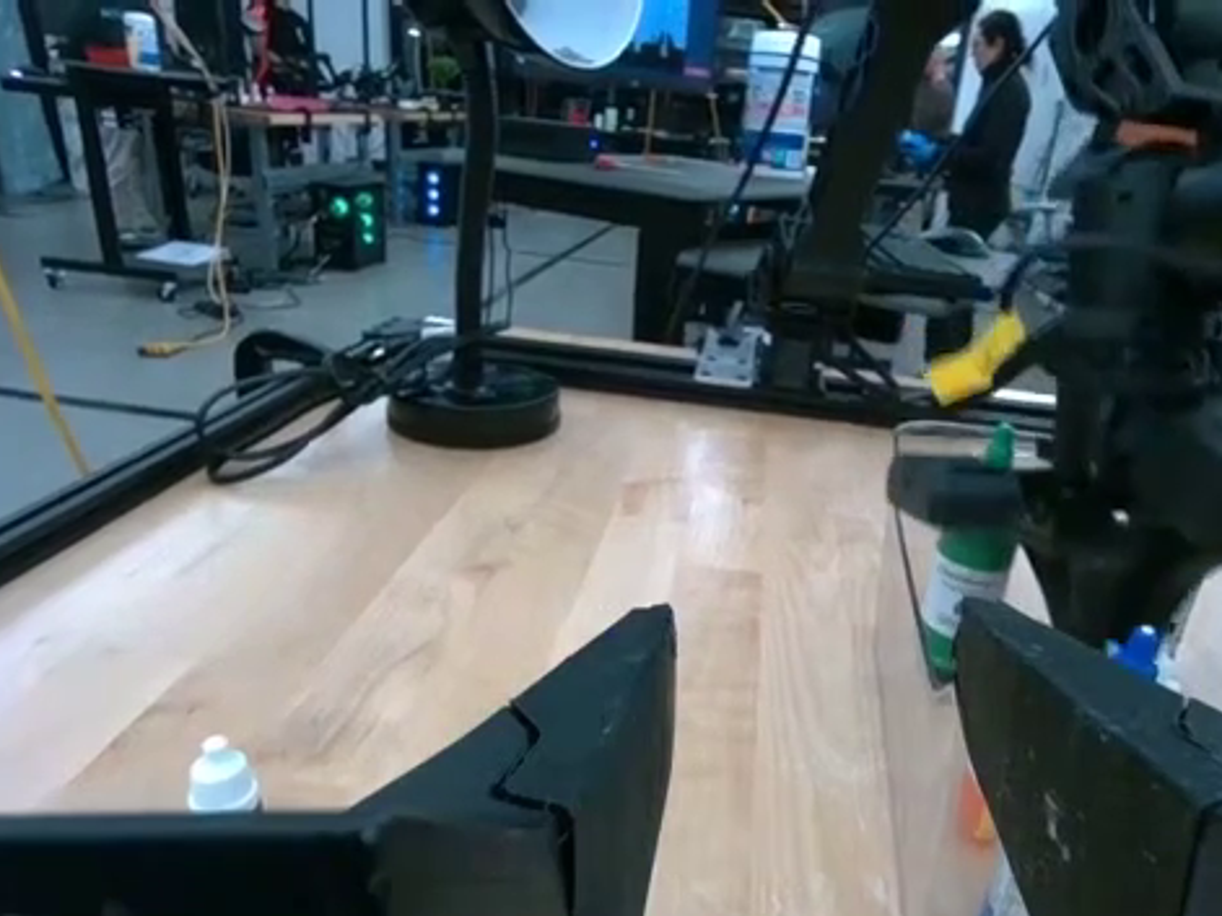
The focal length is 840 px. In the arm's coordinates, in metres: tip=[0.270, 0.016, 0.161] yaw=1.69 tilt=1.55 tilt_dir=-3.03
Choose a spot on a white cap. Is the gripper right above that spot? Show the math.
White cap: at (224, 790)
Spot straight below the gripper: below the picture
Gap right in the picture ≈ -0.145 m
Gap up in the picture ≈ 0.101 m
Picture right, in the arm's axes = (cos(yaw), sin(yaw)) = (cos(1.69), sin(1.69)) = (-0.119, 0.993)
Picture up, in the arm's axes = (-sin(yaw), cos(yaw)) = (-0.993, -0.119)
Move = gap right × picture right + gap up × picture up = -0.145 × (-0.119, 0.993) + 0.101 × (-0.993, -0.119) = (-0.083, -0.156) m
New position = tip + move = (0.270, 0.016) + (-0.083, -0.156) = (0.187, -0.140) m
Distance to move = √((-0.083)² + (-0.156)²) = 0.177 m
Lined up (within 0.02 m)? 0.177 ≥ 0.02, so no
